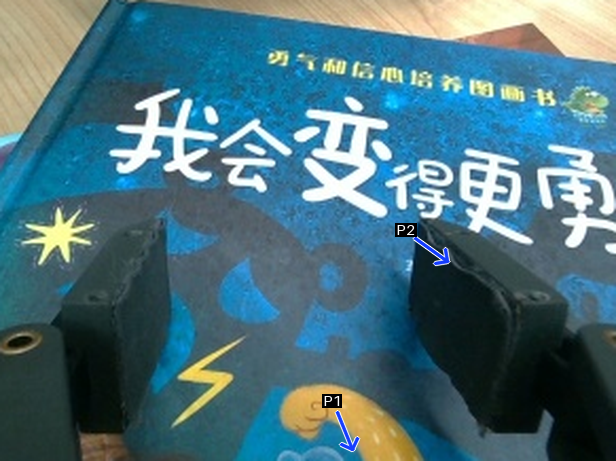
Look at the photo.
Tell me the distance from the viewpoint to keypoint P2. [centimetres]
About 8.2 cm
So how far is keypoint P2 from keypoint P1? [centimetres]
About 4.3 cm
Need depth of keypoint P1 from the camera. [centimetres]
About 9.3 cm
